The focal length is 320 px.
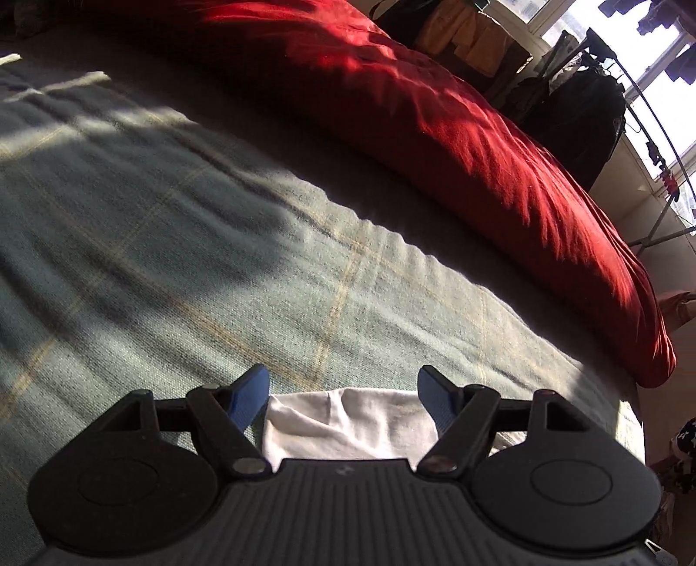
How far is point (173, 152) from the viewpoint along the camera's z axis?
0.804ft

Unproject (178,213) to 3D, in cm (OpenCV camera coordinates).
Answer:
(-12.6, -6.2, 21.9)

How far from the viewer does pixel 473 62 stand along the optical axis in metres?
1.049

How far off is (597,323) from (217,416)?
25.09 inches

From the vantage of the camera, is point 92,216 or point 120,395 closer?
point 120,395

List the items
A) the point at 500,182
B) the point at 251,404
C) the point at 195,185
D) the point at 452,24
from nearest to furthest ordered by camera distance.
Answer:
the point at 251,404
the point at 195,185
the point at 500,182
the point at 452,24

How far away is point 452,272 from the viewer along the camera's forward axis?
348 millimetres

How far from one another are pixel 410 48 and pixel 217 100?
4.019ft

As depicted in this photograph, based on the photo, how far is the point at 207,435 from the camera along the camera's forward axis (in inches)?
2.74

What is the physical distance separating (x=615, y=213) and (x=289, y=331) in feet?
9.065

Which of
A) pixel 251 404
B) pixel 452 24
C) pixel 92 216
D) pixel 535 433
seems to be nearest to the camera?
pixel 535 433

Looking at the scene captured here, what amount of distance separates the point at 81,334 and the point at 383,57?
1.684 feet

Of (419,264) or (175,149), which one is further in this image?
(419,264)

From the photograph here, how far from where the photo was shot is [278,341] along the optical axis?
210mm

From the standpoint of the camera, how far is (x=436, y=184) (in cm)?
37.0

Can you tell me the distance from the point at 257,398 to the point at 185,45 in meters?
0.435

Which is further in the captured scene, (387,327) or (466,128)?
(466,128)

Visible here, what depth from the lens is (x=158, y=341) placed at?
0.169 m

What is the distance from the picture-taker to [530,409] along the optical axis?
84 mm

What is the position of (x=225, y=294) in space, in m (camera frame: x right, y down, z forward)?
(-0.079, 0.001, 0.207)

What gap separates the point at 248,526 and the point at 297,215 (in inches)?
10.35

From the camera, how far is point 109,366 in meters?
0.145

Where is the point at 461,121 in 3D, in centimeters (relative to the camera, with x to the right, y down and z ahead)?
(15.9, -23.4, 37.5)
